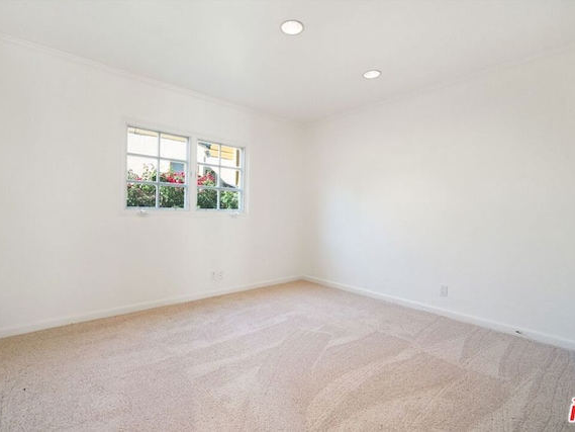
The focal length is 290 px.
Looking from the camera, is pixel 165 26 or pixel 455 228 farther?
pixel 455 228

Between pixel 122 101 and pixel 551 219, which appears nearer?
pixel 551 219

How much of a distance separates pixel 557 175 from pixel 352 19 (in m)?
2.23

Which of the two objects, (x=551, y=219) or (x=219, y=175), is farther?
(x=219, y=175)

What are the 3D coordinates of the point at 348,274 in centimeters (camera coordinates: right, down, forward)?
(89, 86, 427)

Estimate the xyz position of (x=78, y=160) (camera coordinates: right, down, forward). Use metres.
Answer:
(-2.05, -0.54, 2.92)

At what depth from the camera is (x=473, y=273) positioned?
119 inches

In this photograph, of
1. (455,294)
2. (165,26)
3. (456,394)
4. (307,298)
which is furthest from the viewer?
(307,298)

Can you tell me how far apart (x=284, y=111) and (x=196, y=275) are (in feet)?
8.59

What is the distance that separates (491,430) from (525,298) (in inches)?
65.5

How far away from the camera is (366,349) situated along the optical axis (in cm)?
245

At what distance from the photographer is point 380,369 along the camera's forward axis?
214cm

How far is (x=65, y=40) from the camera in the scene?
2.64 m

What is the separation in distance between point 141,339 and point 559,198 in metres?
3.86

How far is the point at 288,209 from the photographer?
475 centimetres

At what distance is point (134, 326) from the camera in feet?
9.43

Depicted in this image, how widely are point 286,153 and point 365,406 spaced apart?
3695 millimetres

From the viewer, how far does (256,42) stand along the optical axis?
258cm

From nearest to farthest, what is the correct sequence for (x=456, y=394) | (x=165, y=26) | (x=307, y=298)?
(x=456, y=394) < (x=165, y=26) < (x=307, y=298)

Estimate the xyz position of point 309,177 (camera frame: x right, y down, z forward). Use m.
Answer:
(0.37, -0.64, 4.86)

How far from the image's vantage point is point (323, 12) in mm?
2156

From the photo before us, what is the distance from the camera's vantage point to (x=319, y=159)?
4708 mm

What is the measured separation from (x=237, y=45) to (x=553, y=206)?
10.3 feet
